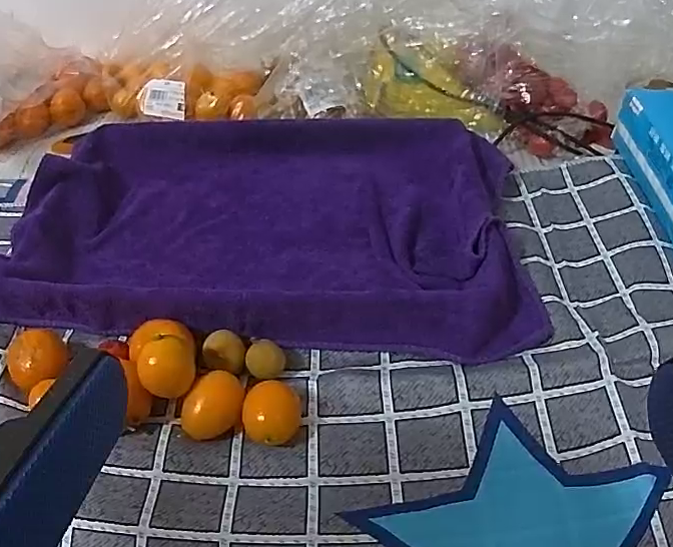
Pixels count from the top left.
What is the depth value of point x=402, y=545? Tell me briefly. About 11.0 inches from the camera.
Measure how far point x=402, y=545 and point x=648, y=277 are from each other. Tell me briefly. Estimated: 9.8 inches.
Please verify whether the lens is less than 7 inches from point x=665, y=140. No
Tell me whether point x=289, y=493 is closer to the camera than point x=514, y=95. Yes
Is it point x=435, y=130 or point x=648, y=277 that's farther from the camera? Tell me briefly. Point x=435, y=130.
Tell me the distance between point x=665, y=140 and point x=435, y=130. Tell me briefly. About 7.4 inches apart.
